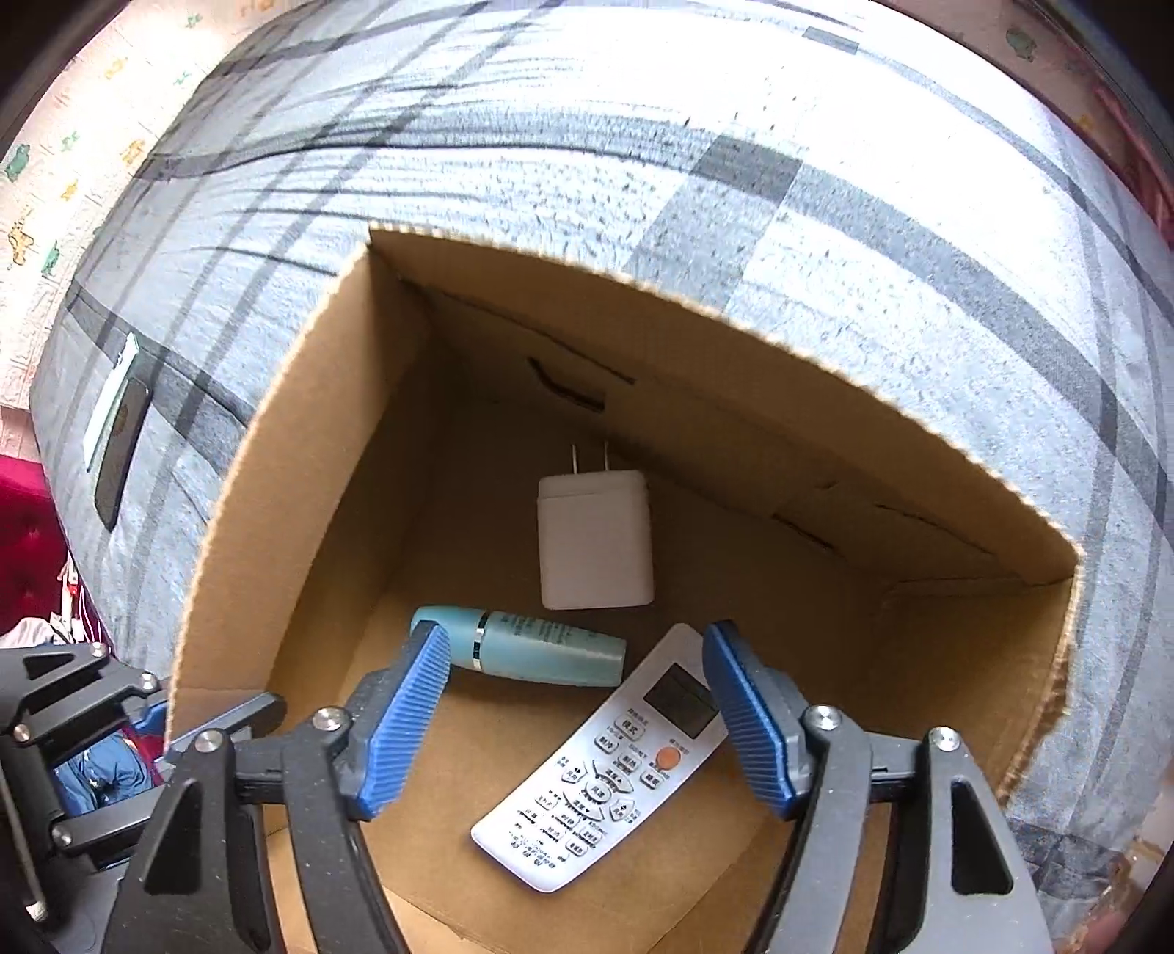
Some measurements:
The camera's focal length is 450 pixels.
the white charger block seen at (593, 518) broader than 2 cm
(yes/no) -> yes
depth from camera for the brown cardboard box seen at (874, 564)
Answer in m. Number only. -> 0.152
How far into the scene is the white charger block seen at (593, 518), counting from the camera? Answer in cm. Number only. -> 16.6
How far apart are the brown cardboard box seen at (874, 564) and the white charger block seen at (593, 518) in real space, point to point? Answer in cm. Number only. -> 11.5
